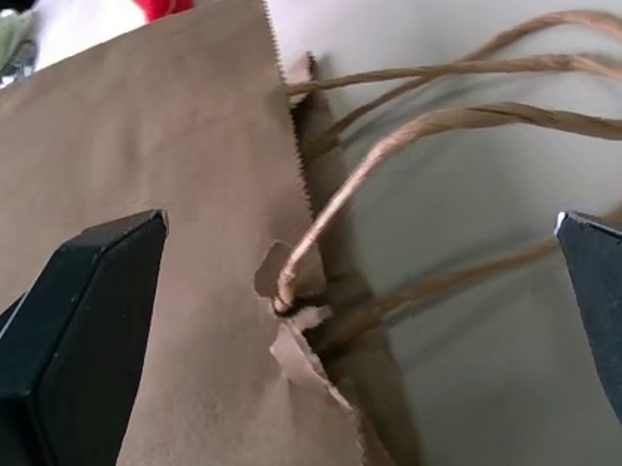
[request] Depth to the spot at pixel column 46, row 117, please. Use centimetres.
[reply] 20.1
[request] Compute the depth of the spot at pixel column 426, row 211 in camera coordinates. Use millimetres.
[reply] 152
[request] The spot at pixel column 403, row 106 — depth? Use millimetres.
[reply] 175
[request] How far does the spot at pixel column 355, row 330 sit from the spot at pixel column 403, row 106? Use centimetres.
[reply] 7.3
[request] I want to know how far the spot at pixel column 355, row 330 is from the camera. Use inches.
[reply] 5.5
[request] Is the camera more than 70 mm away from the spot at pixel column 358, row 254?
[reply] Yes
